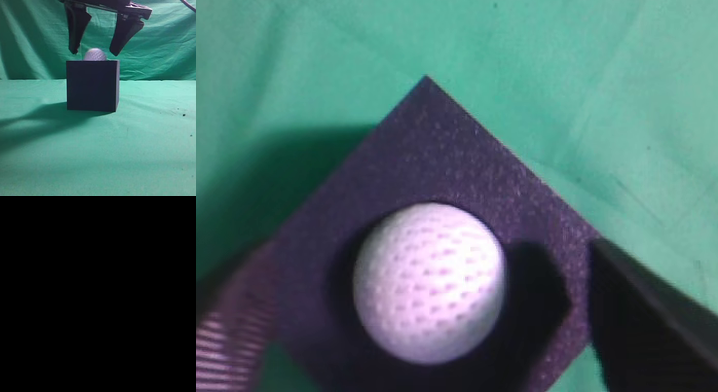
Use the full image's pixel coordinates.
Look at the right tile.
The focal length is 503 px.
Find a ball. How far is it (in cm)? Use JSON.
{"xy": [427, 282], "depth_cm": 12.4}
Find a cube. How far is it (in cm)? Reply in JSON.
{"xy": [439, 156], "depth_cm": 14.2}
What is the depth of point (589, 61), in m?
0.23
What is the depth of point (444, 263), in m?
0.12
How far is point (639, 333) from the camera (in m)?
0.10
